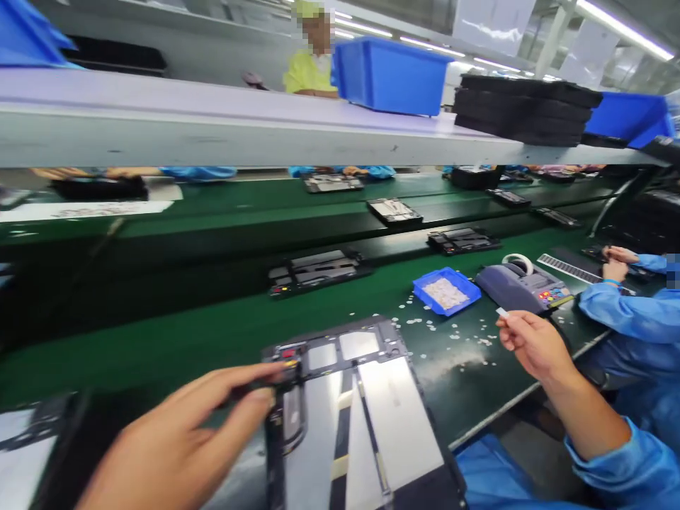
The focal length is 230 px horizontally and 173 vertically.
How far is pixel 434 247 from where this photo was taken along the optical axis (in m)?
0.744

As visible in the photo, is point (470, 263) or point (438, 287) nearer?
point (438, 287)

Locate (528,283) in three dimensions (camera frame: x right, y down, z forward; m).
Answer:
(0.403, 0.086, 0.395)

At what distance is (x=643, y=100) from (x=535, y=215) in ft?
2.233

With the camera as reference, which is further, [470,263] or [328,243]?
[328,243]

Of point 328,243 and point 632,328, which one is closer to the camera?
point 632,328

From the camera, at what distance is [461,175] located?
3.768 ft

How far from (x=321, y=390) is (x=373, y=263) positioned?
1.503 ft

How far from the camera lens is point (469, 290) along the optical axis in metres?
0.512

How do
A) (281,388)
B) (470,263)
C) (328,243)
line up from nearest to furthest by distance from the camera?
(281,388), (470,263), (328,243)

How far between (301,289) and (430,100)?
0.699 meters

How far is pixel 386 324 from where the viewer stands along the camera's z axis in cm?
33.3

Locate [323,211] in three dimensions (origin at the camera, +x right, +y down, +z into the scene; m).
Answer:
(-0.055, -0.222, 0.977)

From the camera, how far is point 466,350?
0.421m

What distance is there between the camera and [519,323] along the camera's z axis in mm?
257

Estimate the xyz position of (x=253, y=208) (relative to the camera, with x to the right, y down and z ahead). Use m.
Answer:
(-0.295, -0.229, 1.045)

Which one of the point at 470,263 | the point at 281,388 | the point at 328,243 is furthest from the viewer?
the point at 328,243

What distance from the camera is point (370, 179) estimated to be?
50.29 inches

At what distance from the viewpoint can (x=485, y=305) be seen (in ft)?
1.608

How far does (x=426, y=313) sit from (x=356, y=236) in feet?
1.449

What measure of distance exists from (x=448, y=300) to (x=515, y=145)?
0.468 metres

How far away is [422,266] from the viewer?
0.661 metres

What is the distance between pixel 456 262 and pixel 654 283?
73.0 centimetres
